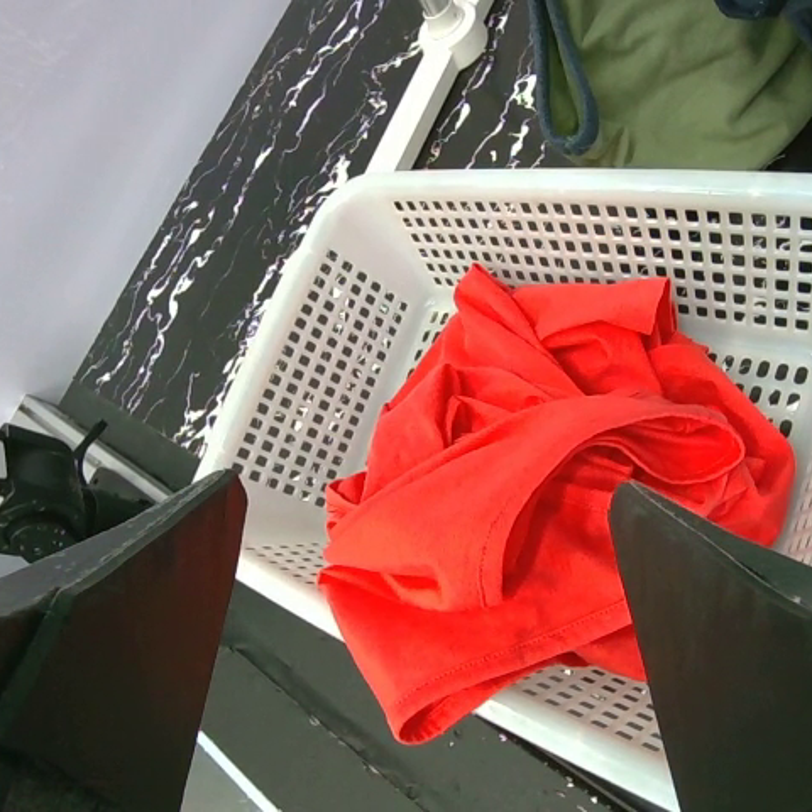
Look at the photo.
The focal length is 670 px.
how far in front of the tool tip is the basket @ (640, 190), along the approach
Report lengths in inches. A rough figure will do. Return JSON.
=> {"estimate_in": 8}
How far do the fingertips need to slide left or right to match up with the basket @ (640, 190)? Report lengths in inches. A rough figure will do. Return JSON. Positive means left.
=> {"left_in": -4}
